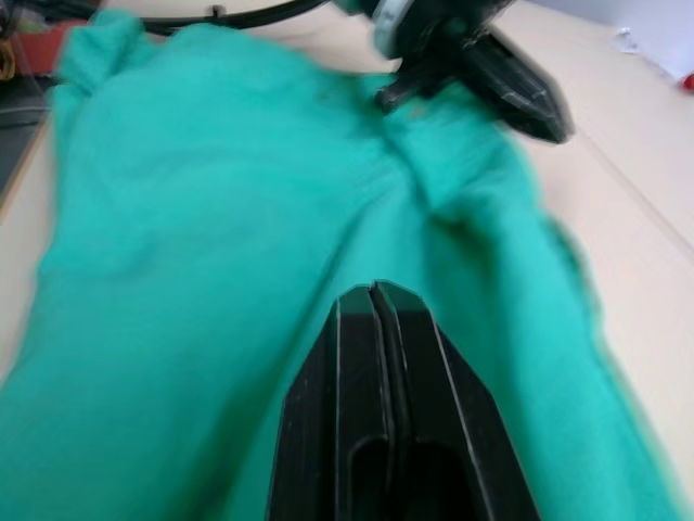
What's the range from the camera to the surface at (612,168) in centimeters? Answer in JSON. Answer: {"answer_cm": 32.7}
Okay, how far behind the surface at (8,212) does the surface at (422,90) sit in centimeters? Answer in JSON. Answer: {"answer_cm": 5.2}
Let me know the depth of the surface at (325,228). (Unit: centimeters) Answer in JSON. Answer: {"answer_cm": 16.4}
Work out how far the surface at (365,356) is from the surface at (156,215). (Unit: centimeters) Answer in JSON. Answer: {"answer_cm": 11.1}
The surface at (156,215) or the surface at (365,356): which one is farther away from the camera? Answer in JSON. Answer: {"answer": "surface at (156,215)"}
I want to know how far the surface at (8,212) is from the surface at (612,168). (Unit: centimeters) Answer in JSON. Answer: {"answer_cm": 37.7}
